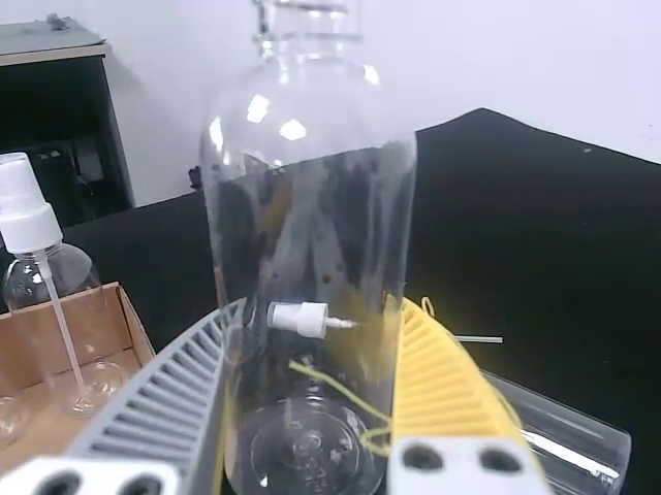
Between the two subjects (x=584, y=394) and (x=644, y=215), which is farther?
(x=644, y=215)

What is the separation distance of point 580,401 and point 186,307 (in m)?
0.284

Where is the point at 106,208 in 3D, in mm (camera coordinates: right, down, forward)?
(-710, -109, 1578)

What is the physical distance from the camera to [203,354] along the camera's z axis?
0.102 m

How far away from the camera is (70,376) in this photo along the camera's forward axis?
0.926 ft

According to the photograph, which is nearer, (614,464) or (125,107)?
(614,464)

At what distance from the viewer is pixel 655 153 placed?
2.166ft

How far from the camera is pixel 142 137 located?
1.663m

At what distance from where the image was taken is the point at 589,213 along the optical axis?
0.519 m

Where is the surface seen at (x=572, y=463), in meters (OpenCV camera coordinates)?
(0.136, 0.119, 0.253)

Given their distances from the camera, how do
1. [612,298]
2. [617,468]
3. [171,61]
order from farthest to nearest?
[171,61] → [612,298] → [617,468]

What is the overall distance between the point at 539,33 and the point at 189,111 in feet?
4.115

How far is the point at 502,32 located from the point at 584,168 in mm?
287

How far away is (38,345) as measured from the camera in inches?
10.49

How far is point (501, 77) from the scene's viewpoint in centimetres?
80.2

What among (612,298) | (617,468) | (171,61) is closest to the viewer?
(617,468)

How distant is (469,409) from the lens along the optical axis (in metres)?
0.088

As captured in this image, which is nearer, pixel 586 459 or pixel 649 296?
pixel 586 459

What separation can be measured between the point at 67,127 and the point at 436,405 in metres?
1.619

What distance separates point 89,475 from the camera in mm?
70

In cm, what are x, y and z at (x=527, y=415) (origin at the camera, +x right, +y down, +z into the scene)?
(12.4, 10.4, 28.2)

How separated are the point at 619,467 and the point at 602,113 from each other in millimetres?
608

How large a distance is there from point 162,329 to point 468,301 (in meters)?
0.241
